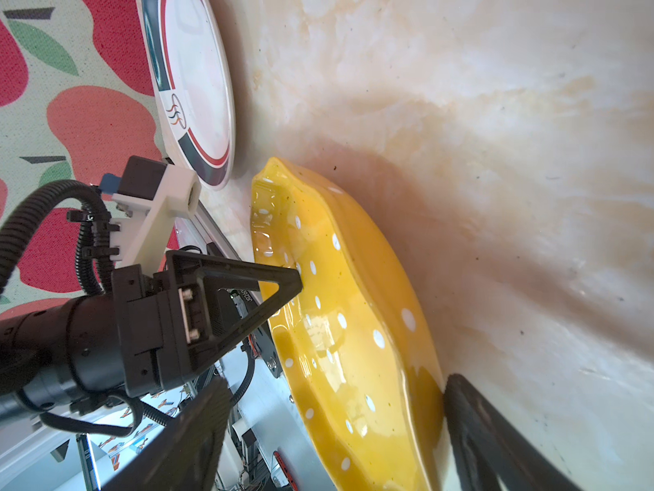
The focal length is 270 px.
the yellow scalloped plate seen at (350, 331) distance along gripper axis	6.1 centimetres
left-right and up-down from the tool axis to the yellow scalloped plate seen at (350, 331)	1.1 centimetres right, 3.5 centimetres down
